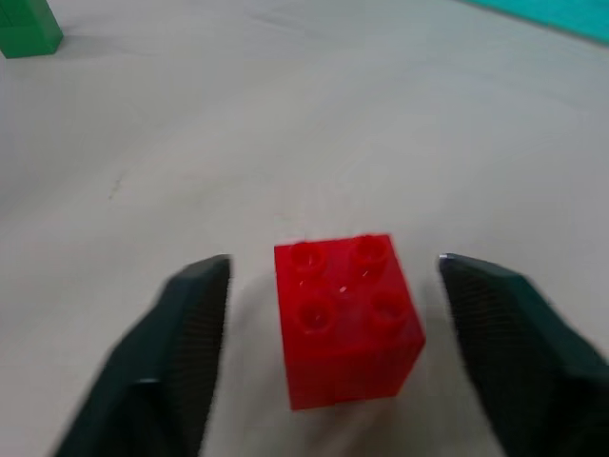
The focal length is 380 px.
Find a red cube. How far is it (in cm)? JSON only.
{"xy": [348, 317], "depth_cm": 8.3}
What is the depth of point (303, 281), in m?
0.087
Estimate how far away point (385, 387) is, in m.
0.098
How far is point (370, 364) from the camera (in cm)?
8.7
